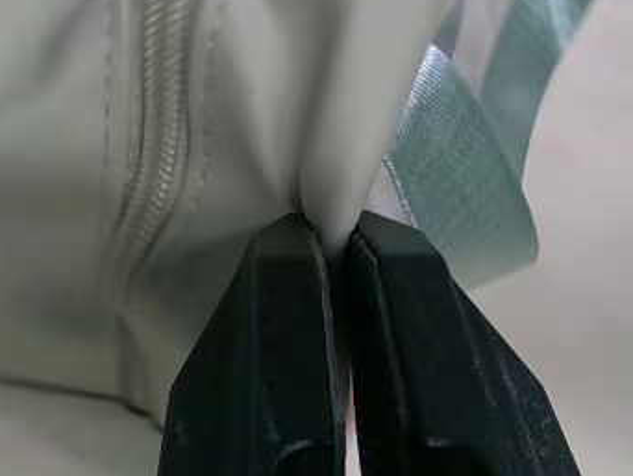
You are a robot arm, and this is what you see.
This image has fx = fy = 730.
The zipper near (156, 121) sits 10.1 cm from the camera.
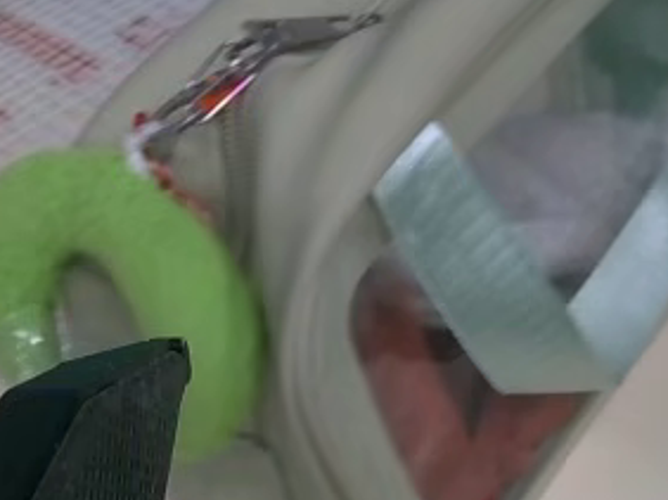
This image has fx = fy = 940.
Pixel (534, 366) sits 21.5 cm from the camera.
